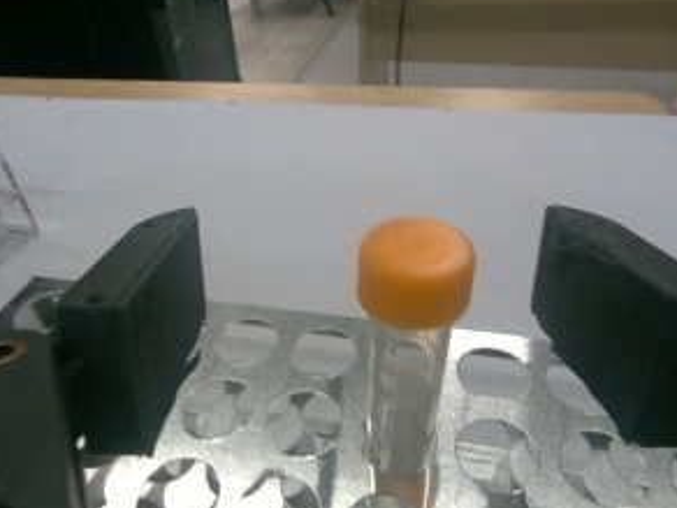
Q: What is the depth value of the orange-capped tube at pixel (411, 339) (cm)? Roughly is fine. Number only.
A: 10
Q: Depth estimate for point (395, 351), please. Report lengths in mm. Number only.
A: 99
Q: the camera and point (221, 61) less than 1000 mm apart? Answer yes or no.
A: no
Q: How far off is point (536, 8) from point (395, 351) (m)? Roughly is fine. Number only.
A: 1.57
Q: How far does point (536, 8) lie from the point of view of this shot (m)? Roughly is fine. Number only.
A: 1.40
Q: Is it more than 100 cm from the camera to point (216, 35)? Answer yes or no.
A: yes
